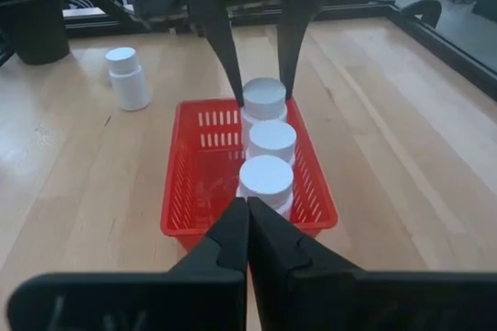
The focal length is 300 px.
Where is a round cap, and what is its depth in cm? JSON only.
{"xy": [263, 90], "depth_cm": 24.6}
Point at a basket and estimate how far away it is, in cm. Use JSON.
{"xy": [206, 156], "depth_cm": 31.2}
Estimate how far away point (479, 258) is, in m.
0.210
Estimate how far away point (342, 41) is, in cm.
50.5
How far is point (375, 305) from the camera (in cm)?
3.5
